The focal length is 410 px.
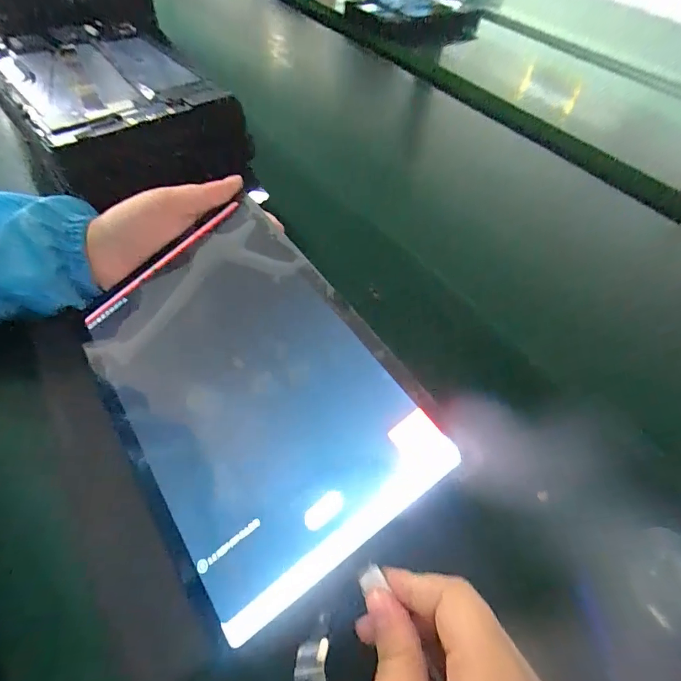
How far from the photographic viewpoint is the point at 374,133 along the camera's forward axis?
1.19 meters

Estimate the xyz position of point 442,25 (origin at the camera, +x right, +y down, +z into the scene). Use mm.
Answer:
(199, -611, 795)

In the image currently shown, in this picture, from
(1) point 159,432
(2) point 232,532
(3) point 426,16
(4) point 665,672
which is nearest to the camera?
(2) point 232,532

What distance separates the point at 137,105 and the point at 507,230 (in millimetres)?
689

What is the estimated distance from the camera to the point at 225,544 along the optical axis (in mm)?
203

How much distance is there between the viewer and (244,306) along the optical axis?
0.26 m

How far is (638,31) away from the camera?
1.09 metres

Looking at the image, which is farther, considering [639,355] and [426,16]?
[639,355]

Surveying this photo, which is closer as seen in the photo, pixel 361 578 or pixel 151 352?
pixel 361 578

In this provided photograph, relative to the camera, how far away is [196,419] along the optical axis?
238mm

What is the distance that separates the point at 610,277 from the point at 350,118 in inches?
32.22

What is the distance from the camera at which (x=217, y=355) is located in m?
0.25

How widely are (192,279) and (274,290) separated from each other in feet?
0.20

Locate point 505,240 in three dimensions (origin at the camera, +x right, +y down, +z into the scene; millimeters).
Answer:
(330, -201, 821)

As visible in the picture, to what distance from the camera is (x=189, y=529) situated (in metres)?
0.21

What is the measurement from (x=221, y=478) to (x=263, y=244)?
14.6 cm

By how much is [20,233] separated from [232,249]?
13.3cm

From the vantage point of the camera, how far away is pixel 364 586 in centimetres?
18.4

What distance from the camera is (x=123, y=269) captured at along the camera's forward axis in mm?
287

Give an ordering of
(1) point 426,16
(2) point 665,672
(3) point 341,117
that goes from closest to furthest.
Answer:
1. (2) point 665,672
2. (1) point 426,16
3. (3) point 341,117

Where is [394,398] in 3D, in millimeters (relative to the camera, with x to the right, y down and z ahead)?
(28, 30, 212)

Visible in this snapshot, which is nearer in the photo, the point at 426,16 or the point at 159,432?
the point at 159,432

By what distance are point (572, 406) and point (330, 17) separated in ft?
3.15
